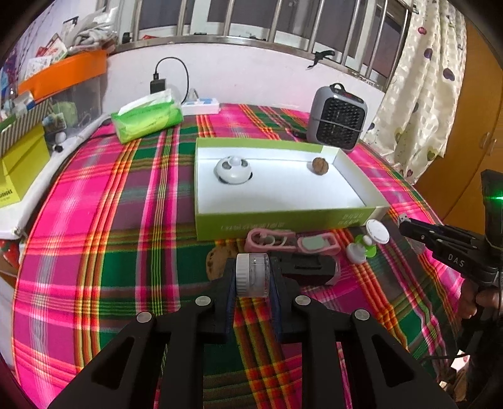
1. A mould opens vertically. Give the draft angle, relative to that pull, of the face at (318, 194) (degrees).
approximately 89 deg
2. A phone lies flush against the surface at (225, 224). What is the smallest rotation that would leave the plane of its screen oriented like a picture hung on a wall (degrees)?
approximately 1 deg
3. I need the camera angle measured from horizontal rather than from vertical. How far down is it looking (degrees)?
approximately 43 deg
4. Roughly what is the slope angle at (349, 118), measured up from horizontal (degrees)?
approximately 86 deg
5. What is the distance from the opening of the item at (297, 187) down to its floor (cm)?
approximately 3.5cm
